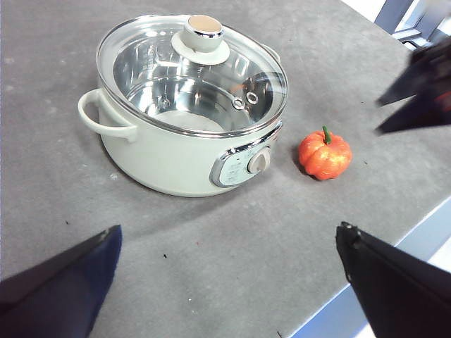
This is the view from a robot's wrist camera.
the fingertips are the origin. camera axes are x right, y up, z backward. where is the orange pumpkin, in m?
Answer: [0.147, 0.052, -0.364]
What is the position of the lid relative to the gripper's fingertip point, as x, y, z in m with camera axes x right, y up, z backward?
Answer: [-0.055, 0.151, -0.378]
